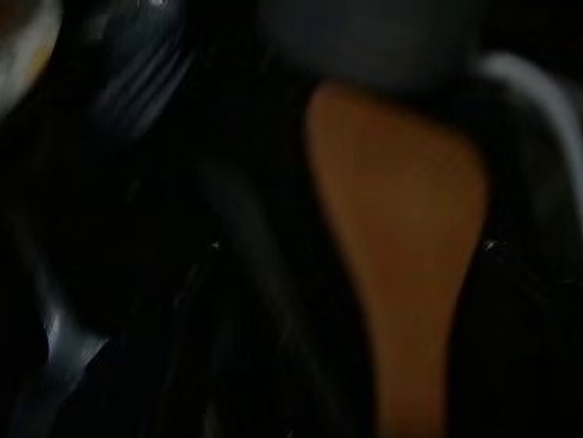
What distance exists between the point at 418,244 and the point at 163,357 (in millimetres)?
45

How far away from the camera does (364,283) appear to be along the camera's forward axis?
100mm

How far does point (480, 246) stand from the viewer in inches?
4.13

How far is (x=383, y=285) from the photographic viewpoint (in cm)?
9.9

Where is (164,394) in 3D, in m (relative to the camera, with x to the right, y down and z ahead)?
(-0.015, 0.021, 0.076)

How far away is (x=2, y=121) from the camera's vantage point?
0.20m

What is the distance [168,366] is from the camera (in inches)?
3.15

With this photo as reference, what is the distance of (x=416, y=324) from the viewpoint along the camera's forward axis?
0.10 meters

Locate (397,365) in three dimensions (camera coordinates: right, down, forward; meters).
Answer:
(0.016, 0.022, 0.093)

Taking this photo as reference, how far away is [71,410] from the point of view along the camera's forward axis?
0.07m

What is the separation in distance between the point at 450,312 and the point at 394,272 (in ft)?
0.04

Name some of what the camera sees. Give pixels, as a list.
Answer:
- wooden spatula [400, 236]

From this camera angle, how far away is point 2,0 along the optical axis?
0.23 m
